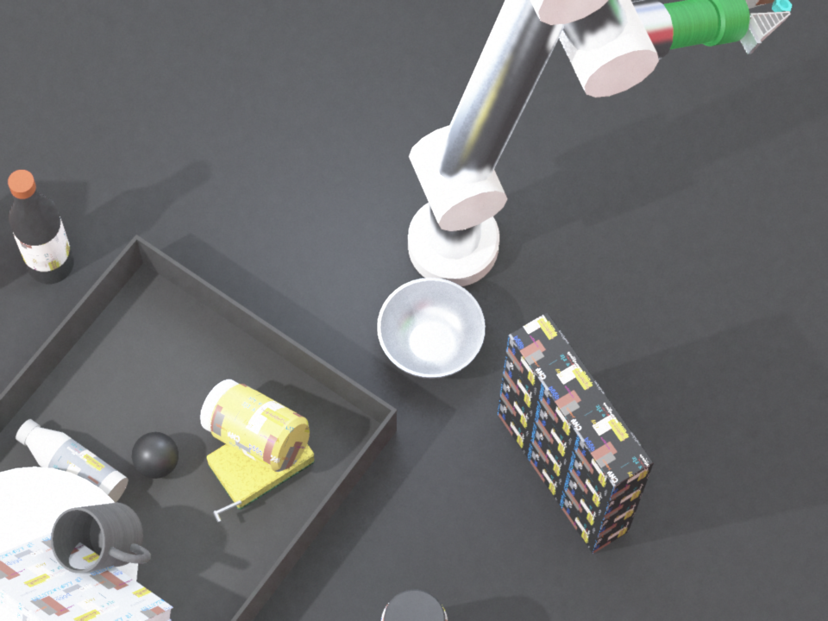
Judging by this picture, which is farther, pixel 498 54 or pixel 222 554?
pixel 222 554

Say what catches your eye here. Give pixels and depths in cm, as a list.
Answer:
- jar [255, 425]: 244.0 cm

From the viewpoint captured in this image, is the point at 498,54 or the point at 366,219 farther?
the point at 366,219

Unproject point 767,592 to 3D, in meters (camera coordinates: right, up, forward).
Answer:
(0.424, -0.339, 2.465)

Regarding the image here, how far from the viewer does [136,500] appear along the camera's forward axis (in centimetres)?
249.9

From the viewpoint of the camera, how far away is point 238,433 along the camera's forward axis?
96.48 inches

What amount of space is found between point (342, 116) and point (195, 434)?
1.581 ft

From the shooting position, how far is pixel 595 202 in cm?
266.9

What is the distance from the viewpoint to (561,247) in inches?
104.05

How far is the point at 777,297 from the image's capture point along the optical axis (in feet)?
8.591

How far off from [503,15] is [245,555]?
74.1cm

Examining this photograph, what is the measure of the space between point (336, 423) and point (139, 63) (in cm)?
57.9

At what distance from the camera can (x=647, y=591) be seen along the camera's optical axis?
2.464 m

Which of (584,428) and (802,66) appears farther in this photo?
(802,66)

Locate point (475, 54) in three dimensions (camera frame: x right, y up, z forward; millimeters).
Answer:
(83, 343, 2754)

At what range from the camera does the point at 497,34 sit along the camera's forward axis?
2190 millimetres

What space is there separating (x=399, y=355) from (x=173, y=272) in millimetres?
302

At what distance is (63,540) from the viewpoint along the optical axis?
2372mm
